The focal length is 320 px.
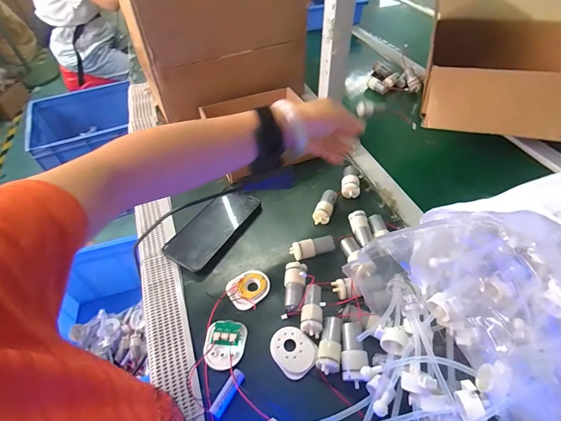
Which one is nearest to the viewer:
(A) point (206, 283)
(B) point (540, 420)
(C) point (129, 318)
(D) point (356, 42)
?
(B) point (540, 420)

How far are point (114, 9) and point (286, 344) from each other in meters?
1.591

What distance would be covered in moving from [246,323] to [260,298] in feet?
0.122

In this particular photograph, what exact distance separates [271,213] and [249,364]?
0.803 ft

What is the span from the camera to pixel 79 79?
5.320 feet

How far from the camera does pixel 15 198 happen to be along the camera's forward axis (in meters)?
0.228

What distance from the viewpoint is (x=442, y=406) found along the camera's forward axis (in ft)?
0.978

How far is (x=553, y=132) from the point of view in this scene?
59.9cm

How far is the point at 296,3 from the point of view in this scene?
25.84 inches

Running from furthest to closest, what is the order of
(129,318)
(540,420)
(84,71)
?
1. (84,71)
2. (129,318)
3. (540,420)

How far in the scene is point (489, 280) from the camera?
1.294 ft

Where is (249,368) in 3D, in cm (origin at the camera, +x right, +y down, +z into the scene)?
(-3.8, 19.0, 38.0)

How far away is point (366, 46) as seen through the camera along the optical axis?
113.6 cm

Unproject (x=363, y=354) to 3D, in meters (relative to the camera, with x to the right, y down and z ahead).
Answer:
(0.094, 0.162, 0.357)

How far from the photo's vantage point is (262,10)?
0.643 metres

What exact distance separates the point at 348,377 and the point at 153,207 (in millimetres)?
374

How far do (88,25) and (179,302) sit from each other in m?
1.556

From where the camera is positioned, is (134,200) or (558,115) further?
(558,115)

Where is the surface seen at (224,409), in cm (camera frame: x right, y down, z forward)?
(-6.0, 21.6, 34.4)

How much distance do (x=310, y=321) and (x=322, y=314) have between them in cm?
1.8

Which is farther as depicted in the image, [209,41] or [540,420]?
[209,41]

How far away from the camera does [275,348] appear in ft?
1.266
